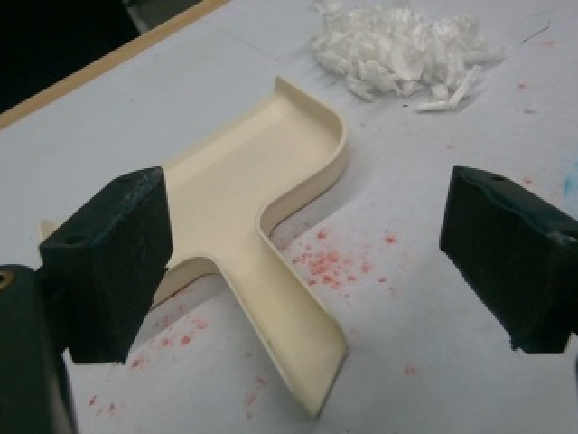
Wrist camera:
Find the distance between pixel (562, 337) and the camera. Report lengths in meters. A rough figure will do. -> Maybe 0.08 m.
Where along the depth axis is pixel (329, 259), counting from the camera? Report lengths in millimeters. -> It's about 181 mm away.
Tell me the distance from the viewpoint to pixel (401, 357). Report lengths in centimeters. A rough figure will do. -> It's about 15 cm away.
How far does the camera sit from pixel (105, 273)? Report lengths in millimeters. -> The camera is 74 mm from pixel (105, 273).
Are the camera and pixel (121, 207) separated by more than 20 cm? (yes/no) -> No.
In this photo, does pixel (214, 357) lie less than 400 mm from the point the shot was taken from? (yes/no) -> Yes.
